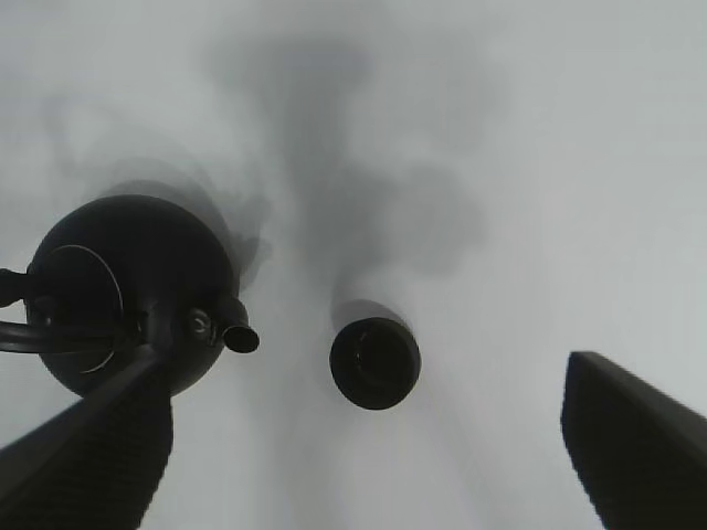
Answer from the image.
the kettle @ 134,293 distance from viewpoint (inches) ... 10.6
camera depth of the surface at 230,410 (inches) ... 14.9
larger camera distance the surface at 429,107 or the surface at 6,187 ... surface at 6,187
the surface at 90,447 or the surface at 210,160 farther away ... surface at 210,160
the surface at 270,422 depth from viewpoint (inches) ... 14.5
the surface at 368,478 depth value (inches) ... 13.4
